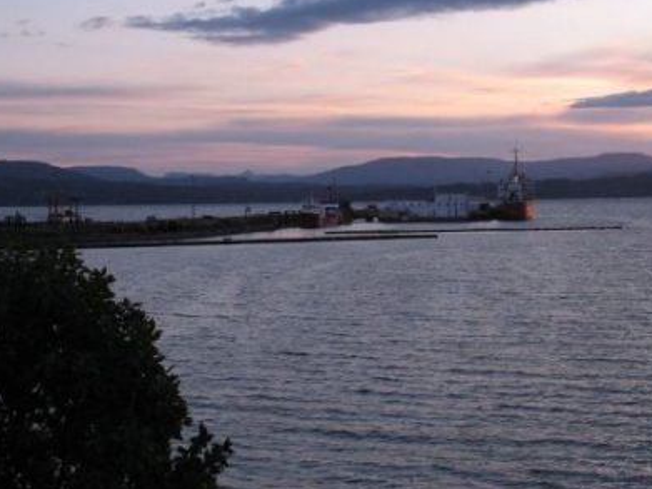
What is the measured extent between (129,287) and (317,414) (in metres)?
46.9

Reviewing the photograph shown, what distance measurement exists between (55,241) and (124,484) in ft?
8.57

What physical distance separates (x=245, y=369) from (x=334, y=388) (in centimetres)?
502

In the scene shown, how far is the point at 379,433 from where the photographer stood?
25915 millimetres

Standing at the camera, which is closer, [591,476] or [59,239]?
[59,239]

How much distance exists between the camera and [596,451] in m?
23.6

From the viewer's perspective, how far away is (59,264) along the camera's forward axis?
10.5 meters

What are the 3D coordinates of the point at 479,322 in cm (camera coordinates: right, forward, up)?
(667, 4760, -341)

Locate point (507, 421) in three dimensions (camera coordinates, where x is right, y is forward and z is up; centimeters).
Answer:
(445, 2685, -432)

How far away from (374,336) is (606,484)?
75.5ft

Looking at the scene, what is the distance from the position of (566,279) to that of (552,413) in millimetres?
44770

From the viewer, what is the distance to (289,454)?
78.9 ft

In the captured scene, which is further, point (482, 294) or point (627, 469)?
point (482, 294)

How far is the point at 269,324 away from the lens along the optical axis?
1949 inches

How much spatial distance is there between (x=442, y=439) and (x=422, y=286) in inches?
1716

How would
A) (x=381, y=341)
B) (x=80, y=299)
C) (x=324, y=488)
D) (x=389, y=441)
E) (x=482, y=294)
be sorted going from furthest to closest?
1. (x=482, y=294)
2. (x=381, y=341)
3. (x=389, y=441)
4. (x=324, y=488)
5. (x=80, y=299)

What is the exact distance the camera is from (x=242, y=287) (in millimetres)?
70299

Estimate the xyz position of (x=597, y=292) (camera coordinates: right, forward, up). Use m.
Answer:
(15.22, 60.90, -2.73)

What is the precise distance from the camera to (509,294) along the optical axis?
61.3 meters

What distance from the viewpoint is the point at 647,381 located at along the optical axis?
31.8 metres

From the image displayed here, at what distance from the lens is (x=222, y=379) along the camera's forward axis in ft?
112

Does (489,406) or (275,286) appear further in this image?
(275,286)

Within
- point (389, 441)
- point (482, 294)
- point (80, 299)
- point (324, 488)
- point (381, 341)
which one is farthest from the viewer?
point (482, 294)
